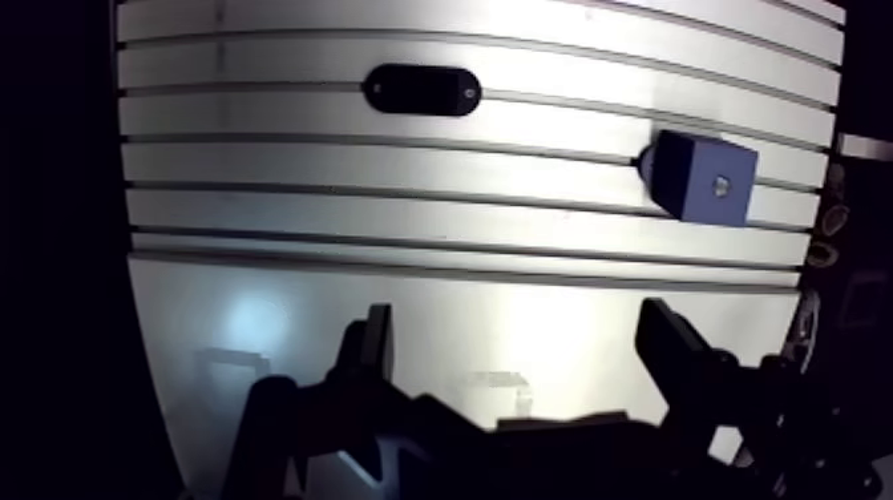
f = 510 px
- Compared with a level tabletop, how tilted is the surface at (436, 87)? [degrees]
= 3
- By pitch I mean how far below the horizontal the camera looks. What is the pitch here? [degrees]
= 71
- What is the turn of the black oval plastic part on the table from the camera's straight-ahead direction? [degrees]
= 81
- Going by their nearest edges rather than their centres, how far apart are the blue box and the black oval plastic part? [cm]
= 16.8
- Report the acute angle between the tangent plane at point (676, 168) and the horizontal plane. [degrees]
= 85
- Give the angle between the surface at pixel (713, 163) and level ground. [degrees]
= 1
